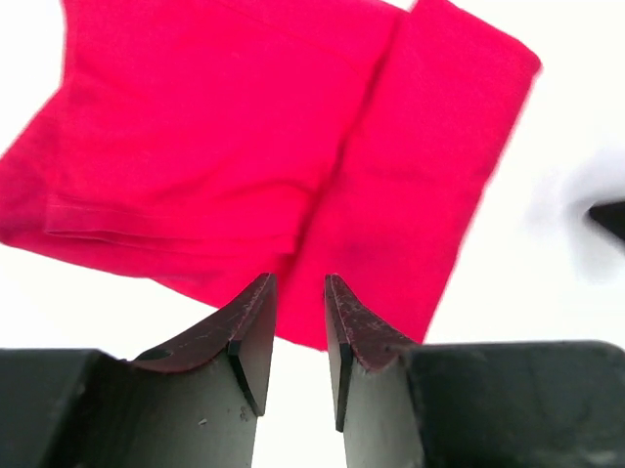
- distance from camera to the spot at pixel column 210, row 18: 0.228 m.
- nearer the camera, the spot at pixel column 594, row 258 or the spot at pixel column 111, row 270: The spot at pixel column 111, row 270.
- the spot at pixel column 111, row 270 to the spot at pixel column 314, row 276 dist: 0.128 m.
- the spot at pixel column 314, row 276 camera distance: 0.240 m.
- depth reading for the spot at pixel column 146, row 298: 0.250 m.
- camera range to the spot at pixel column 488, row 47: 0.244 m.
